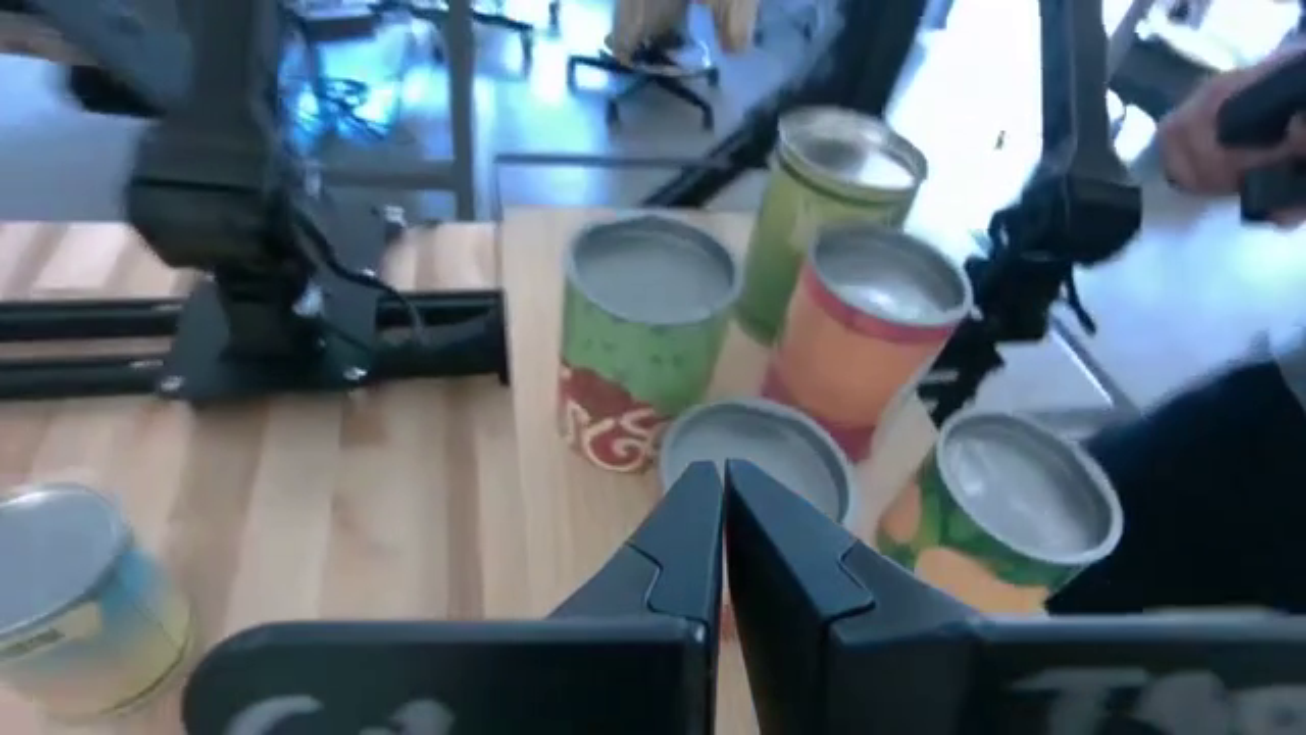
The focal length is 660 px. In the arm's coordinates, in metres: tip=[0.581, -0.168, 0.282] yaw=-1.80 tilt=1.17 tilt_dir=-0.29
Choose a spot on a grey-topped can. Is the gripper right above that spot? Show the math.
Grey-topped can: pixel (745, 427)
Spot straight below the gripper: below the picture
Offset right in the picture ≈ 0.028 m
Offset up in the picture ≈ 0.079 m
Picture right, in the arm's axes = (cos(yaw), sin(yaw)) = (cos(-1.80), sin(-1.80)) = (-0.227, -0.974)
Picture up, in the arm's axes = (-sin(yaw), cos(yaw)) = (0.974, -0.227)
Move = offset right × picture right + offset up × picture up = 0.028 × (-0.227, -0.974) + 0.079 × (0.974, -0.227) = (0.071, -0.045) m
Goal = tip + move = (0.581, -0.168) + (0.071, -0.045) = (0.652, -0.213) m
Length of the move = √(0.071² + (-0.045)²) = 0.084 m
Lined up (within 0.02 m)? 0.084 ≥ 0.02, so no
